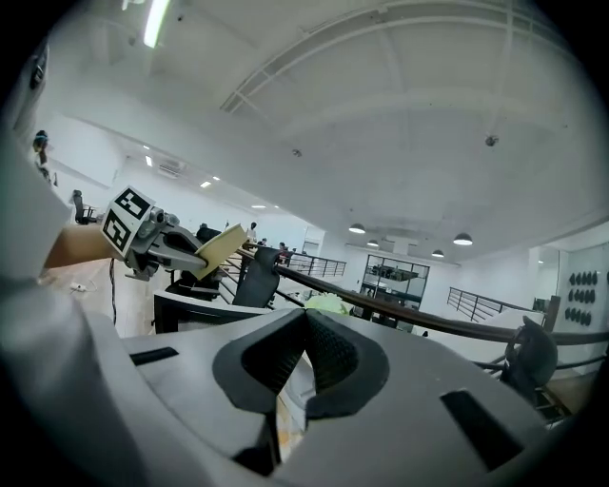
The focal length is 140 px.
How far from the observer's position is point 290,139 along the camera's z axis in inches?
122.33

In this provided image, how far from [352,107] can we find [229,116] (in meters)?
2.517

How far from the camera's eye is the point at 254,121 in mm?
2647

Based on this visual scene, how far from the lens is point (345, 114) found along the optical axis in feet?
7.004

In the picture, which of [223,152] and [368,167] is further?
[368,167]

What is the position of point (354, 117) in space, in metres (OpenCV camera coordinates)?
(0.939, -2.274, 2.142)

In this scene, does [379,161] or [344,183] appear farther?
[344,183]

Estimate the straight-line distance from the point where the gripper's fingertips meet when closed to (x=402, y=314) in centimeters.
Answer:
89.0

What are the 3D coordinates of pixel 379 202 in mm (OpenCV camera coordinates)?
(2656, -1309, 4692)

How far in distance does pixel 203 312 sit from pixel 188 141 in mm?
3764

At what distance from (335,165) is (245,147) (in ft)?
7.686

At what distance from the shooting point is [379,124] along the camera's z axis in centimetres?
212.5

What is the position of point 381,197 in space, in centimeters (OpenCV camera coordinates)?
(258.0, -140.0, 440.9)

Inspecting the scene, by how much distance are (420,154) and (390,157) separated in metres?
0.679

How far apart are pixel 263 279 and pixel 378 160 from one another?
3.660 meters

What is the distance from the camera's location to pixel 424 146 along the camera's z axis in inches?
84.24

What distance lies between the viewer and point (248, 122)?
2610 millimetres

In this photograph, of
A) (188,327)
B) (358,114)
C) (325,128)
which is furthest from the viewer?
(325,128)

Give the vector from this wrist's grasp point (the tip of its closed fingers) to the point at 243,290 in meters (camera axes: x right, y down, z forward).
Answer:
(-0.544, 0.414, 1.099)

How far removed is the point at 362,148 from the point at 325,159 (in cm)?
99.0

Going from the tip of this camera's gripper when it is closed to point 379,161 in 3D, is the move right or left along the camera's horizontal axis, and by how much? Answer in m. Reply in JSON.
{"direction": "right", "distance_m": 1.849}

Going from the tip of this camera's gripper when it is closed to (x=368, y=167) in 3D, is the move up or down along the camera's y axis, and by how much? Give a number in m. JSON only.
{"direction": "up", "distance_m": 1.929}

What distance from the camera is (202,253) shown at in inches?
8.94

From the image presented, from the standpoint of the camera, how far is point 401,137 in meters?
2.216

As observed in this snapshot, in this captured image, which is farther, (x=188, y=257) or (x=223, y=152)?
(x=223, y=152)

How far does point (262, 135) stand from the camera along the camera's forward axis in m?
2.949

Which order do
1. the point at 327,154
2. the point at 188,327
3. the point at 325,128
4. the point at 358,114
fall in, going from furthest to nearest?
the point at 327,154, the point at 325,128, the point at 358,114, the point at 188,327
